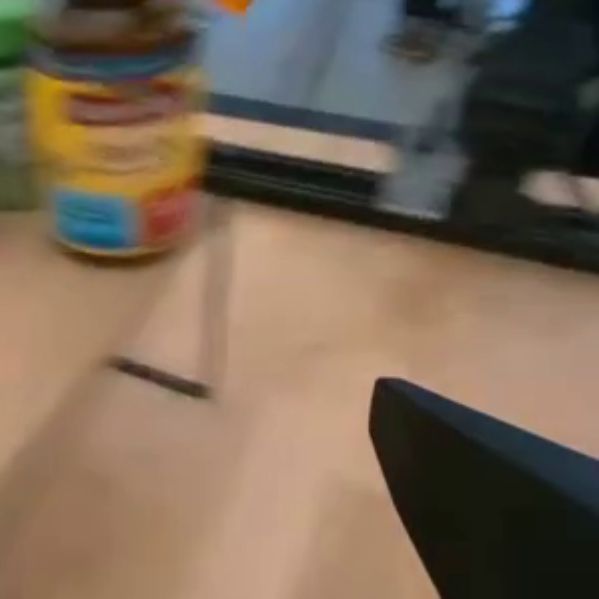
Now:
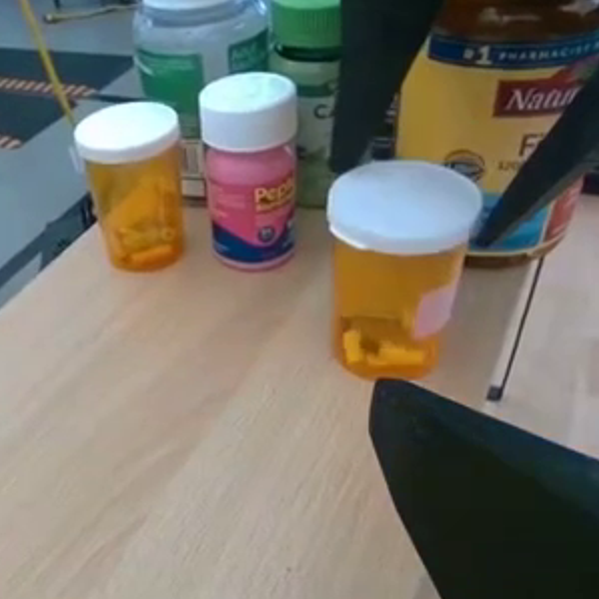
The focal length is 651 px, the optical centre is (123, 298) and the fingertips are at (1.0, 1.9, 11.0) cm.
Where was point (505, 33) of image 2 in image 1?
[86, 52]
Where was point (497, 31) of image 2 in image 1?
[79, 49]
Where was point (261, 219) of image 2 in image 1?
out of view
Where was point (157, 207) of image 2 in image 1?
out of view
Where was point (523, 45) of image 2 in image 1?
[97, 63]
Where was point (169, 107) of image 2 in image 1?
out of view
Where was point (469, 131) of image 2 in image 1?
[62, 138]
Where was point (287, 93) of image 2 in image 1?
out of view
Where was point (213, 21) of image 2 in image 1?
out of view
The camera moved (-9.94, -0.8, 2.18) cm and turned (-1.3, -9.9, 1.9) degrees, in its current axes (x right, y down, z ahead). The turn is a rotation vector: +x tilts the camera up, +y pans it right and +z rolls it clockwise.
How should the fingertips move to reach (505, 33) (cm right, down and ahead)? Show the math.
In image 1: (86, 52)
Lens distortion: small
With the camera's turn undone = (86, 52) rotated by (1.3, 9.9, -1.9) degrees = (190, 33)
Parallax in x = 190 - 505 = -315 px
Pixels from centre = 190 - 123 = 67 px
Depth = (focal length · move right - pixels from centre · move ahead) / parallax = (651 · (-9.94) - 67 · 2.18) / (-315) = (-6470.94 - 146.06) / (-315) = -6617 / (-315) = 21.0 cm
Right of the camera ≈ 12.5 cm
Down from the camera ≈ -8.7 cm
Offset = (right, down, depth) - fingertips = (12.5, -8.7, 21.0) - (1.0, 1.9, 11.0) = (11.5, -10.6, 10.0) cm
Would the fingertips close on that exact spot? no
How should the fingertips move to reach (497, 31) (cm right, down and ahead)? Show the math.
In image 1: (79, 49)
Lens distortion: small
With the camera's turn undone = (79, 49) rotated by (1.3, 9.9, -1.9) degrees = (183, 31)
Parallax in x = 183 - 497 = -314 px
Pixels from centre = 183 - 123 = 60 px
Depth = (focal length · move right - pixels from centre · move ahead) / parallax = (651 · (-9.94) - 60 · 2.18) / (-314) = (-6470.94 - 130.8) / (-314) = -6601.74 / (-314) = 21.0 cm
Right of the camera ≈ 12.2 cm
Down from the camera ≈ -8.8 cm
Offset = (right, down, depth) - fingertips = (12.2, -8.8, 21.0) - (1.0, 1.9, 11.0) = (11.2, -10.7, 10.0) cm
Would the fingertips close on that exact spot? no
